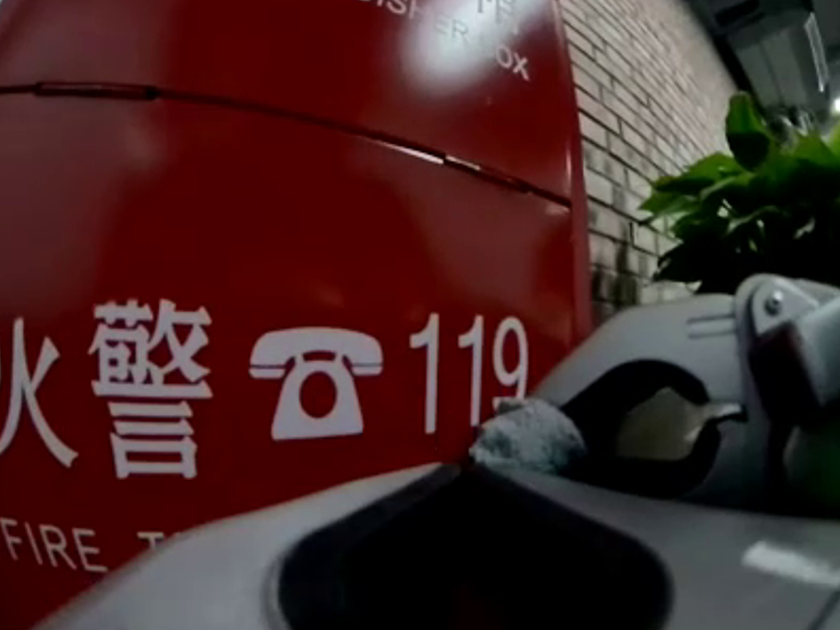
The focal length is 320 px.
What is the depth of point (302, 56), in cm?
10.3
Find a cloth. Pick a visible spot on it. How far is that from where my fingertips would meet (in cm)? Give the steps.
Where the fingertips would meet: pixel (470, 454), depth ≈ 11.0 cm
Cloth: pixel (525, 440), depth ≈ 11.1 cm
Forward = object depth − fingertip depth = 11.1 − 11.0 = 0.1 cm
Right of the fingertips ≈ 2.0 cm
Down from the fingertips ≈ -0.5 cm
Straight-line distance = √(forward² + right² + down²) = √(0.1² + 2.0² + (-0.5)²) = 2.1 cm
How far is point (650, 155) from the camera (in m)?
0.670
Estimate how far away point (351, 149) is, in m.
0.116
